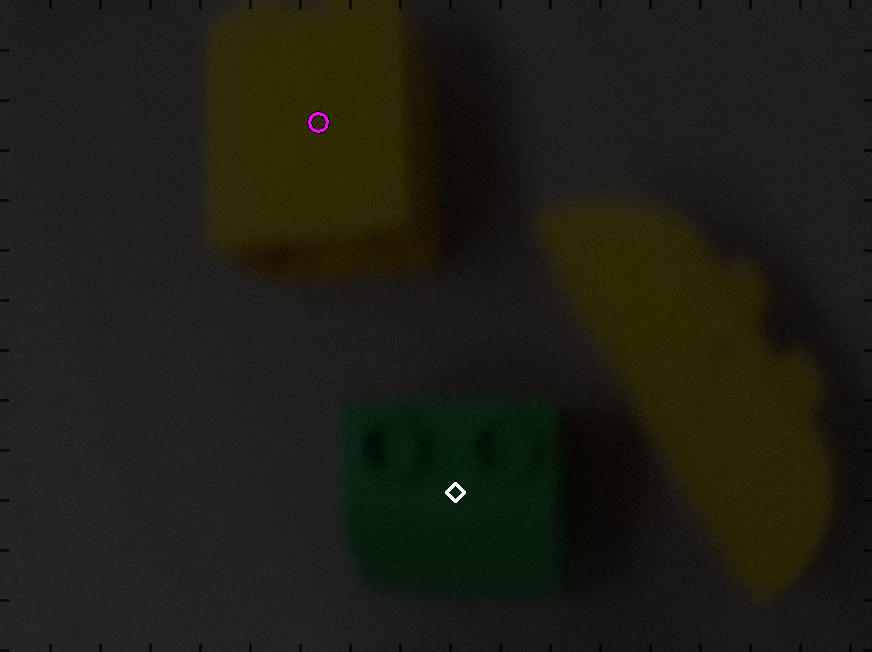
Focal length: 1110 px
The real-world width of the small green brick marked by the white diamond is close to three centimetres.
